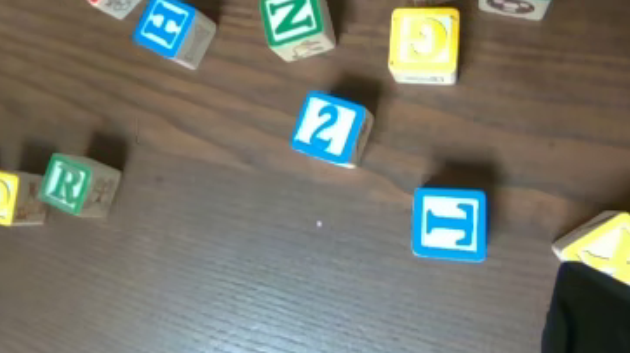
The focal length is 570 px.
If grasping right here misses the blue-edged cube at 449,209, should the retry be further to the left or right in the camera view? Format: JSON
=> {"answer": "right"}
After turning the picture upside down, would the blue-edged cube at 449,209 end up nearer the top edge than the yellow cube at 427,26? Format: JSON
=> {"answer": "yes"}
